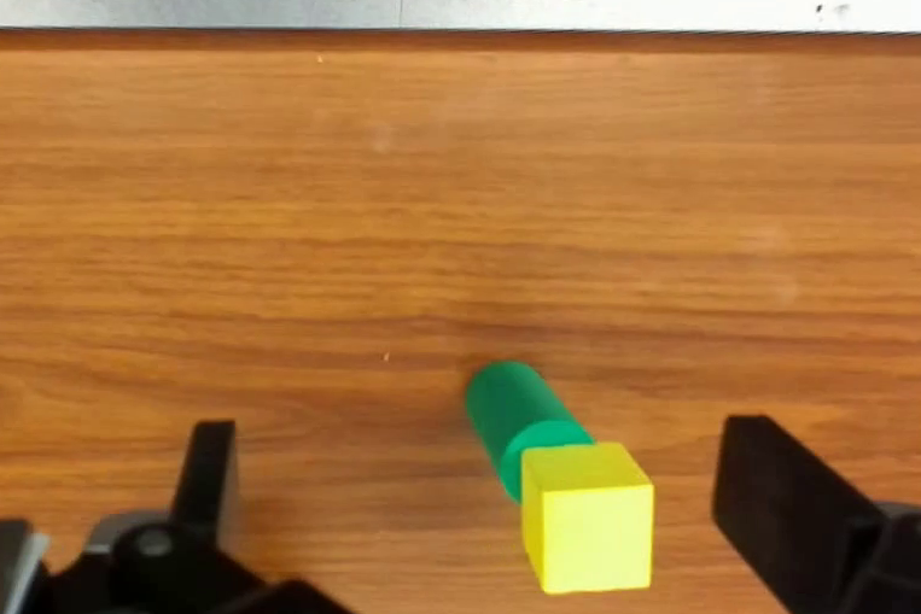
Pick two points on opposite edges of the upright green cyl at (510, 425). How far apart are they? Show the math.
Actual size ≈ 2.9 cm
Opposite edges: (484, 446), (554, 392)
Size in pixels = √((554 - 484)² + (446 - 392)²) = 88 px
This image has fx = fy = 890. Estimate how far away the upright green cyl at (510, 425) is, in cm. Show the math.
Depth = focal length × actual size / size in pixels = 890 × 2.9 / 88 = 29.3 cm
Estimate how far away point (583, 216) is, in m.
0.305
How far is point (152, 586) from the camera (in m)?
0.106
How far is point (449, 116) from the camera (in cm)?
29.6
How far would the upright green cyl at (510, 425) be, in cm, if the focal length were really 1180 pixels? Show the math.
Depth = focal length × actual size / size in pixels = 1180 × 2.9 / 88 = 38.9 cm
